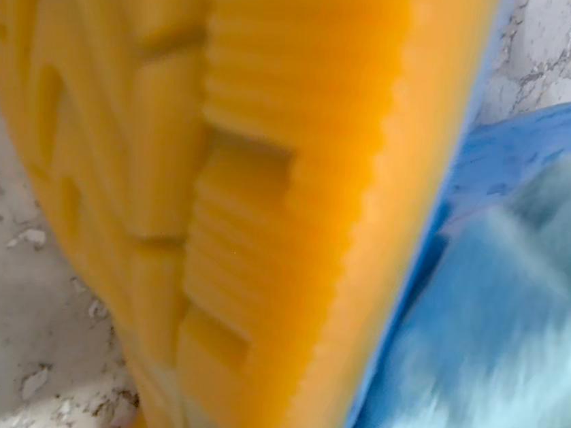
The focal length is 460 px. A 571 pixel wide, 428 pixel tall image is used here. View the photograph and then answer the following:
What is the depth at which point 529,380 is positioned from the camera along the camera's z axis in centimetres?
10.4

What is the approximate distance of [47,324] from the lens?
0.10 m

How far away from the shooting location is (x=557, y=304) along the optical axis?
0.349 ft

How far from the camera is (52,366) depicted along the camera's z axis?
4.03 inches

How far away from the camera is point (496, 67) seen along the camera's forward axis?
9.56 inches

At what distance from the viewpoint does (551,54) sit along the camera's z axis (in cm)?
29.1

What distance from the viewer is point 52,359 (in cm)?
10.2

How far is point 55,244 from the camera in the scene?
0.321 feet

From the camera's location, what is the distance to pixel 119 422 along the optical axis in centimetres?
11.9

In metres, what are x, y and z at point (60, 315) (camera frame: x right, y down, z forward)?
(-0.054, 0.023, 0.102)
